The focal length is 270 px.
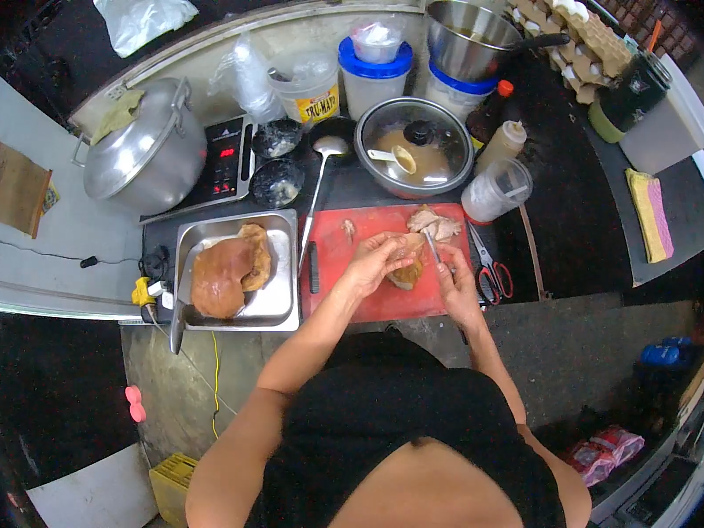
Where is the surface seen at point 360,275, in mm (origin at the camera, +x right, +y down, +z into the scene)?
(13, 16, 383)

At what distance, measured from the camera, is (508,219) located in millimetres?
614

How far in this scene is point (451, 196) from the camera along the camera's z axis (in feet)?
1.99

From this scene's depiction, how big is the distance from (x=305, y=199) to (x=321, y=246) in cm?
11.5

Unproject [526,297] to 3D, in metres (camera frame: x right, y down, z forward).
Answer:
(0.434, 0.081, 0.567)

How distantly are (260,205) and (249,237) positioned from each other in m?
0.09

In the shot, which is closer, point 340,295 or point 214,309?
point 340,295

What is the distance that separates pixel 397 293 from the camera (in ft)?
1.91

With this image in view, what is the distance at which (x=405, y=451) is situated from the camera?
0.635 feet

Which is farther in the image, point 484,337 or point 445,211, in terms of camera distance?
point 445,211

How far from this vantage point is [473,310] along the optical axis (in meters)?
0.36

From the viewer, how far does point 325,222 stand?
2.024 feet

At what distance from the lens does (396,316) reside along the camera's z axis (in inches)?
22.72

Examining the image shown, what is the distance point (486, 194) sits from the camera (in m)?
0.48

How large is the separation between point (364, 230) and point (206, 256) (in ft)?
1.21

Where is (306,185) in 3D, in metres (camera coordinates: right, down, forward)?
(-0.104, -0.180, 0.598)

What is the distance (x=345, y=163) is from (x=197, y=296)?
47.4 centimetres

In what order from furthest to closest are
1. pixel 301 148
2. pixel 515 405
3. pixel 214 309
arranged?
pixel 301 148
pixel 214 309
pixel 515 405

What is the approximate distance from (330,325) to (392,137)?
56.1 centimetres

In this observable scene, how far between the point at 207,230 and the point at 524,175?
75.8 centimetres

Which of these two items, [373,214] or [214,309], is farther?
[373,214]

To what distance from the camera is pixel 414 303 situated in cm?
57.5

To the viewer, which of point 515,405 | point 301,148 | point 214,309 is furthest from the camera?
point 301,148
